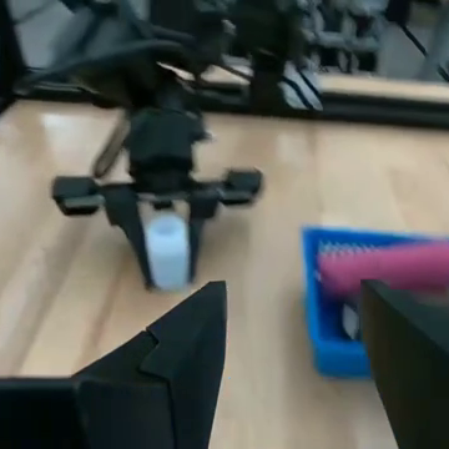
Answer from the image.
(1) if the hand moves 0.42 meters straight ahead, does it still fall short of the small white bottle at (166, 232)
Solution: No
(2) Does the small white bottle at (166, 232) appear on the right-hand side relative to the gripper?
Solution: No
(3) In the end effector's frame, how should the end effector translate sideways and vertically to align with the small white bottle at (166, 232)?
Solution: 0.085 meters to the left and 0.066 meters down
